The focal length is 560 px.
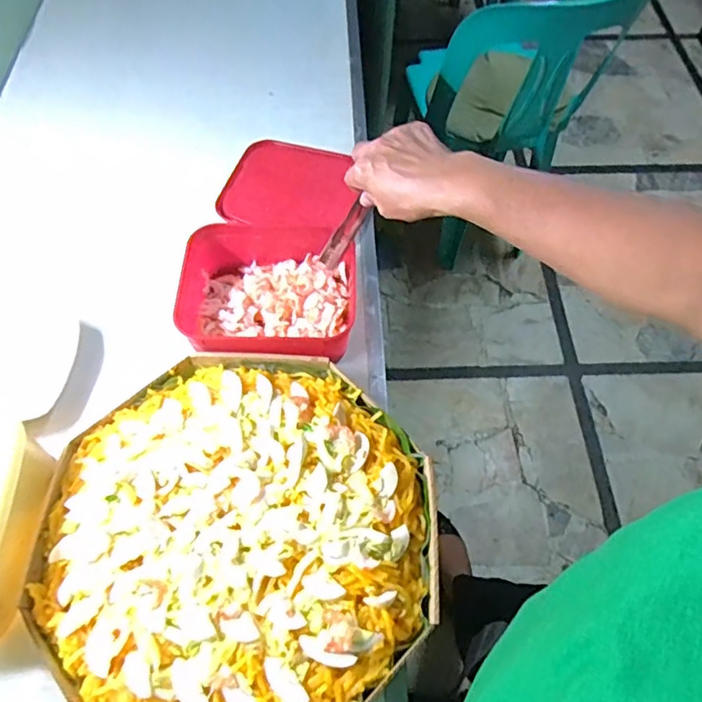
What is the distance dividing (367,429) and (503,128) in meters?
0.936

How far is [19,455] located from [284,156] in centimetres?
52.6

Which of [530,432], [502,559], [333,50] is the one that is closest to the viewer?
[333,50]

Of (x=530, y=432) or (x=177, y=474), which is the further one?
(x=530, y=432)

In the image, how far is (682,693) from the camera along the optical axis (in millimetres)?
195

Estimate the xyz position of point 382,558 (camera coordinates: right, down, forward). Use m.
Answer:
(0.028, 0.185, 0.502)

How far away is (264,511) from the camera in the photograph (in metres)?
0.515

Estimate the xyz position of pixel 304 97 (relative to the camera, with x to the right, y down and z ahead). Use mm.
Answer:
(-74, -404, 896)

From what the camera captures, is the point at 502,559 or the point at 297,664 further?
the point at 502,559

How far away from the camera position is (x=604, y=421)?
1.380 meters

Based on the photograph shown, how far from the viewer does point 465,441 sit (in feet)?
4.448

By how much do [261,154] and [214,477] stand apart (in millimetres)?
500

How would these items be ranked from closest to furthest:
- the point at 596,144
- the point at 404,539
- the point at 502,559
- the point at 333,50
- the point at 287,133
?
the point at 404,539, the point at 287,133, the point at 333,50, the point at 502,559, the point at 596,144

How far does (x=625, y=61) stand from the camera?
204.3 centimetres

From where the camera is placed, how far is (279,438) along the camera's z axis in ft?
1.802

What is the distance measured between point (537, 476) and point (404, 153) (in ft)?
3.387

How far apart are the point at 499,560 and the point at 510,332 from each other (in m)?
0.606

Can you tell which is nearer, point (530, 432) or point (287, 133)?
point (287, 133)

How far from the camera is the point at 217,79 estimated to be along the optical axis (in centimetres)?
92.3

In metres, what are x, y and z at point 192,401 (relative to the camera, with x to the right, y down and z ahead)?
(-0.161, 0.051, 0.573)

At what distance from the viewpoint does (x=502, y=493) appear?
1.295m

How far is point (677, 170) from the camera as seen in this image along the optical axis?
1.769 m

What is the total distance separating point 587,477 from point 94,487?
1121 millimetres
